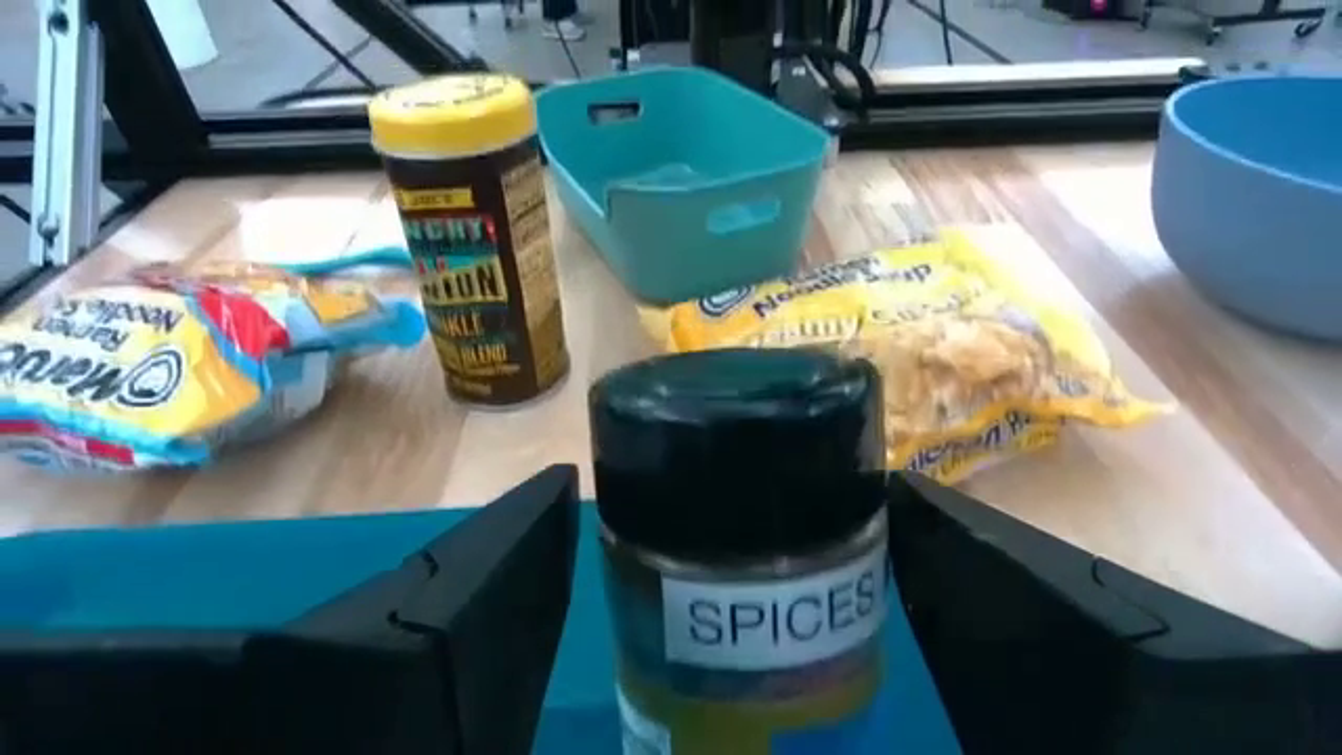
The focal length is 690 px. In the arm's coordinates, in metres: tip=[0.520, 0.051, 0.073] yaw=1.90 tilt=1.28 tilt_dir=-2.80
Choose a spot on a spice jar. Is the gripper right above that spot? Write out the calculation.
Spice jar: at (732, 523)
Going straight down, the gripper lands at: (736, 496)
Offset right in the image ~ -0.003 m
Offset up in the image ~ -0.023 m
Image right, in the arm's axes = (cos(yaw), sin(yaw)) = (cos(1.90), sin(1.90)) = (-0.323, 0.946)
Image up, in the arm's axes = (-sin(yaw), cos(yaw)) = (-0.946, -0.323)
Move = offset right * image right + offset up * image up = -0.003 * (-0.323, 0.946) + (-0.023) * (-0.946, -0.323) = (0.023, 0.005) m
Goal = tip + move = (0.520, 0.051) + (0.023, 0.005) = (0.543, 0.056) m
Length of the move = sqrt(0.023**2 + 0.005**2) = 0.024 m
Lined up (within 0.02 m)? 0.024 >= 0.02, so no
